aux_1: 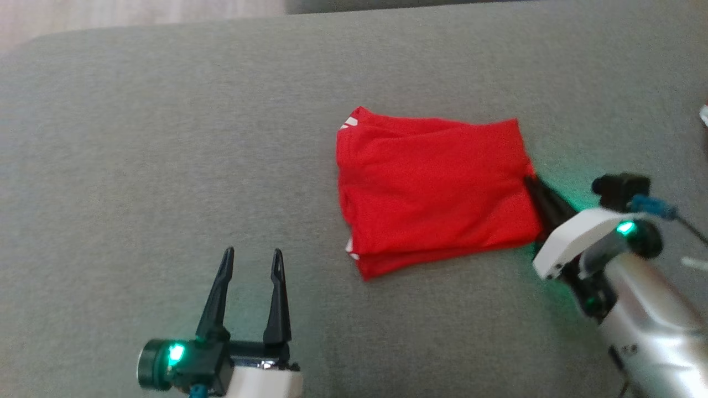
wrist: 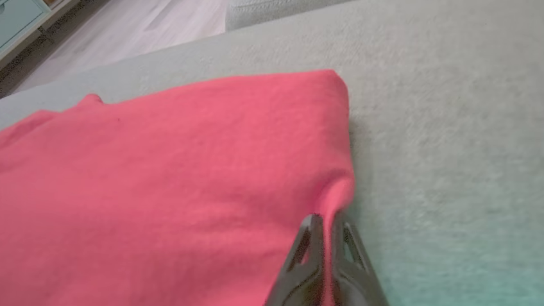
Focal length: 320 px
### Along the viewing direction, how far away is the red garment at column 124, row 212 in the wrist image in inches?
About 4.6 inches

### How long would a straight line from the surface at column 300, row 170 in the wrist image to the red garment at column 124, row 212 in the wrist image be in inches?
About 2.4 inches

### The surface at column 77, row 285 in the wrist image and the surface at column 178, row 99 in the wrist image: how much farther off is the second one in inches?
About 1.5 inches

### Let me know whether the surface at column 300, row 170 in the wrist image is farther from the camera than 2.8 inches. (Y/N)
Y

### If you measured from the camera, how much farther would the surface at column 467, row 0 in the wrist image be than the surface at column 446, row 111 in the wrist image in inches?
About 2.6 inches

